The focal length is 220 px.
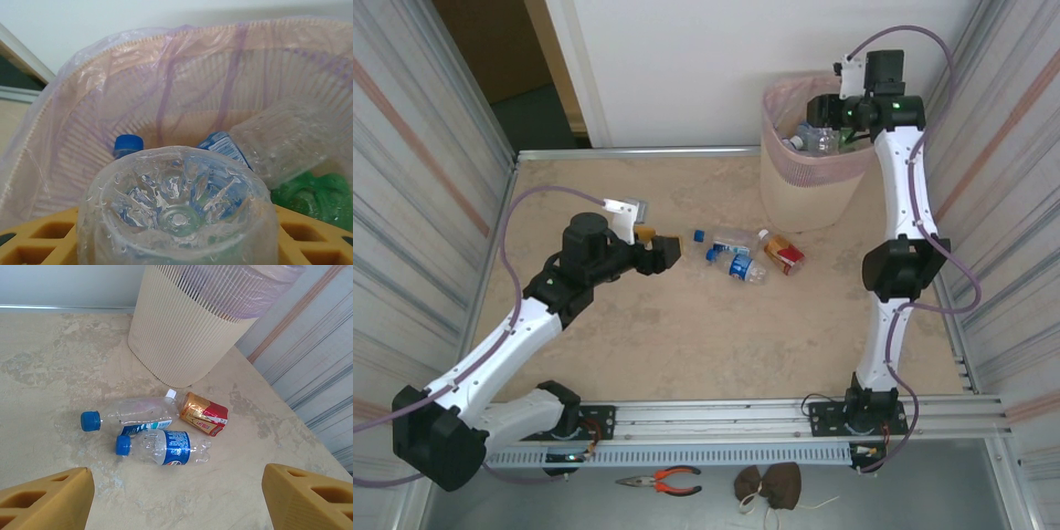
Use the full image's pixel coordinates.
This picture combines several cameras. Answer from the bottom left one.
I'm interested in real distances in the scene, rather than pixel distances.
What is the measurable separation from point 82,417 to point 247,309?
0.31 meters

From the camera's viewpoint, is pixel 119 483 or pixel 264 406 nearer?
pixel 119 483

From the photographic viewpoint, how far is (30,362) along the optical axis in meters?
0.38

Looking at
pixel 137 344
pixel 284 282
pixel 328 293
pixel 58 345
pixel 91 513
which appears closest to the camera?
pixel 91 513

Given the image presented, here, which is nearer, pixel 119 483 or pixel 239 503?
pixel 119 483

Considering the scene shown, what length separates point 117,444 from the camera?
0.32 m

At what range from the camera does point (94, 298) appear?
0.61 metres

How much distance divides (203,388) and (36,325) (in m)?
0.39

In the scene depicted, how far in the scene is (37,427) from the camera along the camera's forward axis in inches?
12.62

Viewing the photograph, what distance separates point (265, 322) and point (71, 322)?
0.60m

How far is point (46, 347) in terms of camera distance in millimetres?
415

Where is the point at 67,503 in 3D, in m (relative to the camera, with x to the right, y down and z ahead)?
(-0.037, 0.037, 0.074)

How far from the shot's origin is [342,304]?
57.3cm

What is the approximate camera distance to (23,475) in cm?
27.8

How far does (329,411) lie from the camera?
651 millimetres

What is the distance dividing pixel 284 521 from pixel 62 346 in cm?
46.9

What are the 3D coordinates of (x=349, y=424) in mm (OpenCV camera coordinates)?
(511, 84, 621)

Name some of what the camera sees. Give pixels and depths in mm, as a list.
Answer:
- blue-label bottle (168, 449): 332 mm
- table (54, 364): 400 mm
